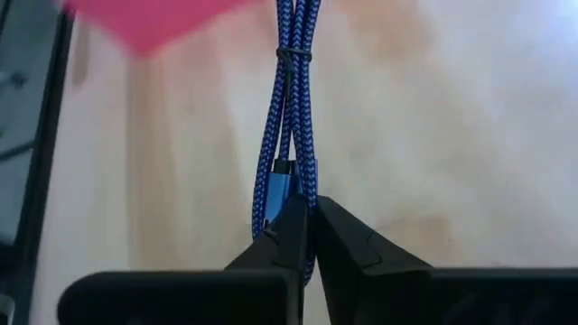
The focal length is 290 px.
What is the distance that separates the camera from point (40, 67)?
0.897ft

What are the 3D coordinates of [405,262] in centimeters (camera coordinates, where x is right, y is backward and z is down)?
(2.5, -6.1, 2.1)

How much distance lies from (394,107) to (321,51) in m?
0.063

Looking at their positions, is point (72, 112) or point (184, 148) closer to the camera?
point (184, 148)

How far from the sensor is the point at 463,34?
16.9 cm

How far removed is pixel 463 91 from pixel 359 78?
0.056 m

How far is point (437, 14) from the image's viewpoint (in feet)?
0.590

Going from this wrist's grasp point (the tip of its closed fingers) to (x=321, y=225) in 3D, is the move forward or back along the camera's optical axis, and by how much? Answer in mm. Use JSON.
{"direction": "back", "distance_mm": 20}

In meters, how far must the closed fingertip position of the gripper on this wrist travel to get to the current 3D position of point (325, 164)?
0.053

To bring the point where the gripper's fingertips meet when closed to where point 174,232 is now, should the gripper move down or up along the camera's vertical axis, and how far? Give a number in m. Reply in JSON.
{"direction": "down", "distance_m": 0.022}

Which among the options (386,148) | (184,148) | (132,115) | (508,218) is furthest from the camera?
(132,115)

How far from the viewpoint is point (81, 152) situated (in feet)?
0.694

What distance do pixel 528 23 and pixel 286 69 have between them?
0.502ft

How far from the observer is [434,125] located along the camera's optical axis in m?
0.152

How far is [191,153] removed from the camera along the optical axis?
18.5cm

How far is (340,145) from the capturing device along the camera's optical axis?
161 mm

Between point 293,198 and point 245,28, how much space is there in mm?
165

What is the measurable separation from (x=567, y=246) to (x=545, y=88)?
0.254 feet

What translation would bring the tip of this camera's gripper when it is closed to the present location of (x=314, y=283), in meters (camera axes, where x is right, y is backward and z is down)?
(0.002, -0.027, 0.038)

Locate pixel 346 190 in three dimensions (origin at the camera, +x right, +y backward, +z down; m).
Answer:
(0.030, -0.150, 0.015)

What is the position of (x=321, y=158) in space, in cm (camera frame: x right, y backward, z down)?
(1.9, -16.1, -0.1)

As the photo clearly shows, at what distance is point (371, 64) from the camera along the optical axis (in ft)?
0.583

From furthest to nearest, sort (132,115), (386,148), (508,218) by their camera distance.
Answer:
(132,115) → (386,148) → (508,218)

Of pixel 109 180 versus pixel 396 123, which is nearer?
pixel 396 123

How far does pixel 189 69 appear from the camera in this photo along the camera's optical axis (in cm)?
21.7

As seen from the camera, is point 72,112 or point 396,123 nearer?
point 396,123

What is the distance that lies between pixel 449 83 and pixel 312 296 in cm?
13.2
